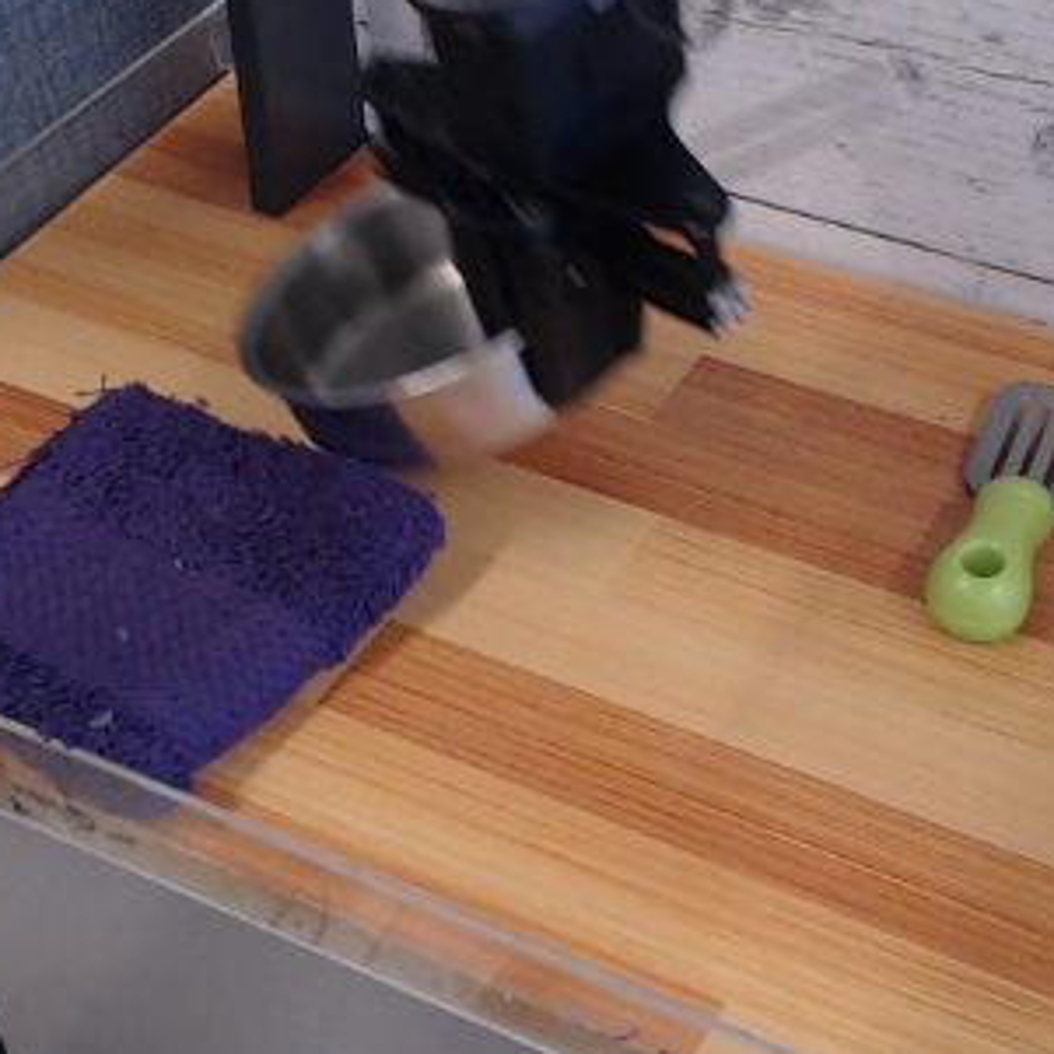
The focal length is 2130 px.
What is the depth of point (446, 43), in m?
0.419
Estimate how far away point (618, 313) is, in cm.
47.6
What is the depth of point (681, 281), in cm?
43.1
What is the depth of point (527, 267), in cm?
44.8
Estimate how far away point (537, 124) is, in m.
0.419
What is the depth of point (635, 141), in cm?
43.3
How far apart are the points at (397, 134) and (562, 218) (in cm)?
5.5
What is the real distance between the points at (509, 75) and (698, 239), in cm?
4.8
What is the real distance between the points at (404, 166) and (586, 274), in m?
0.058
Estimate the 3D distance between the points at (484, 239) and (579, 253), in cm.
2.7
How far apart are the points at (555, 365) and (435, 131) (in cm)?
5.7
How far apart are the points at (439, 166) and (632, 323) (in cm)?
5.5
